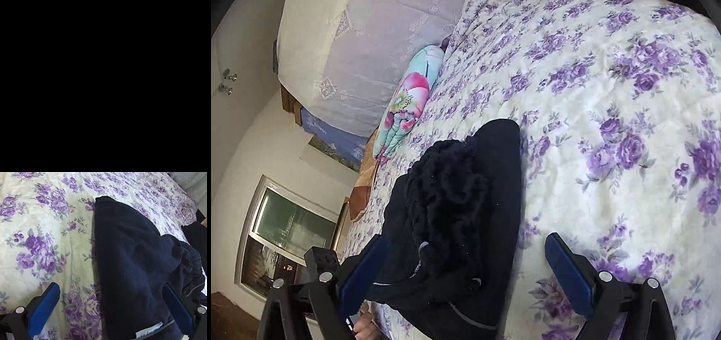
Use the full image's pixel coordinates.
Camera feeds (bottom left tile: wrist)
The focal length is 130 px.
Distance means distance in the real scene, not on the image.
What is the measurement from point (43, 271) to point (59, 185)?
162 mm

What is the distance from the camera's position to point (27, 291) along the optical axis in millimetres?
88

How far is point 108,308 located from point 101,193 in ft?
0.81

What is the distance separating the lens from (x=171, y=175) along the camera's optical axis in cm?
68.1

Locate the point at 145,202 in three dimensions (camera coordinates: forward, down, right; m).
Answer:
(0.415, -0.198, 0.153)

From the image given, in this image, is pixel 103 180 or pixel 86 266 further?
pixel 103 180

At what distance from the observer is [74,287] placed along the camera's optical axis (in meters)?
0.12

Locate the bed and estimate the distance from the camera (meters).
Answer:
(10,200), 0.112 meters

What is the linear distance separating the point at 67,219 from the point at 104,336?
0.491ft

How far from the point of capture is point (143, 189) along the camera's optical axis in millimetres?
521

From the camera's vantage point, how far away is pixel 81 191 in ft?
0.74

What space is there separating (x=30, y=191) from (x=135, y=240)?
0.538 feet

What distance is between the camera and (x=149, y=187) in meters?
0.61

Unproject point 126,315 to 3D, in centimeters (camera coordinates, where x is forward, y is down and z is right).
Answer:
(10.7, 5.6, 2.0)

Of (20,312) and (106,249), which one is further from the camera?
(106,249)

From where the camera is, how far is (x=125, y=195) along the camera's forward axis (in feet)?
1.15

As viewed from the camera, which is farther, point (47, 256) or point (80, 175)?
point (80, 175)

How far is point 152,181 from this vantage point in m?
0.63
